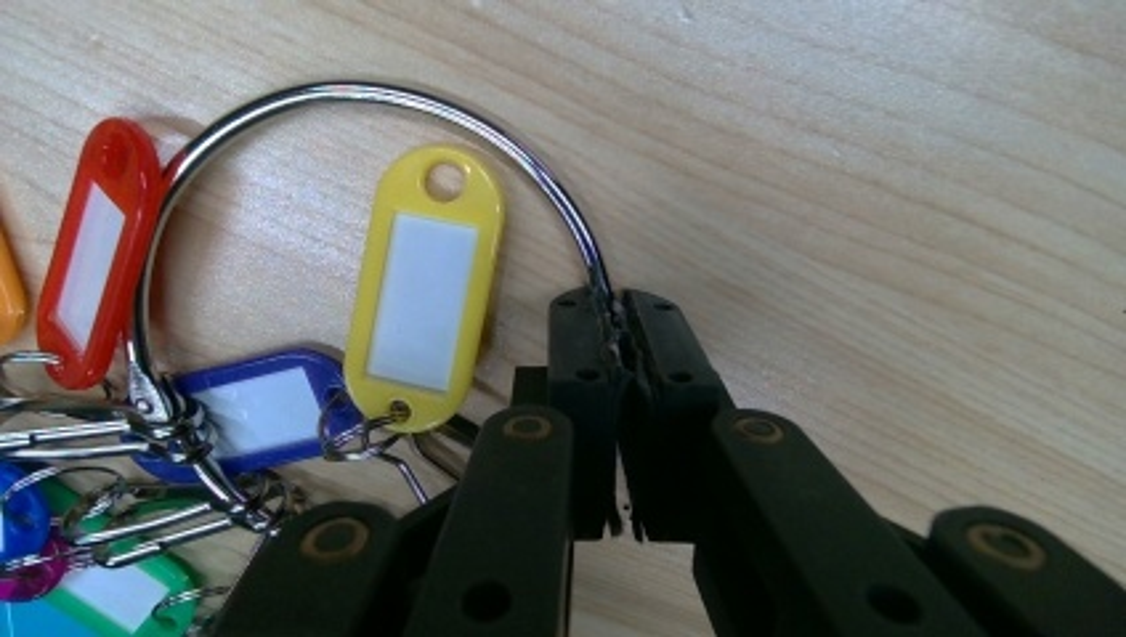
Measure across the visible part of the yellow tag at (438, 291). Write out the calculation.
Real size ≈ 2.2 cm
Edges: (359, 276), (487, 301)
Size in pixels = sqrt((487 - 359)^2 + (301 - 276)^2) = 130 px
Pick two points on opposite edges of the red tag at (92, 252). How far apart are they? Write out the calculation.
Real size ≈ 1.5 cm
Edges: (55, 242), (142, 267)
Size in pixels = sqrt((142 - 55)^2 + (267 - 242)^2) = 91 px
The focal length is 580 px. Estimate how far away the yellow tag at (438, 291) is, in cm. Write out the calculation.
Distance = focal length * real size / size in pixels = 580 * 2.2 / 130 = 9.8 cm
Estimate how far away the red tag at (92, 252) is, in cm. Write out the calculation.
Distance = focal length * real size / size in pixels = 580 * 1.5 / 91 = 9.6 cm
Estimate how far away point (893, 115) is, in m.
0.097
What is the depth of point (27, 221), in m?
0.100
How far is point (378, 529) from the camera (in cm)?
5.8
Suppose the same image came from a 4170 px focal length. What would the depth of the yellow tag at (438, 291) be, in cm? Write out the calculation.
Distance = focal length * real size / size in pixels = 4170 * 2.2 / 130 = 70.6 cm
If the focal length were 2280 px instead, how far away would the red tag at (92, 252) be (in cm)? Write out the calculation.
Distance = focal length * real size / size in pixels = 2280 * 1.5 / 91 = 37.6 cm
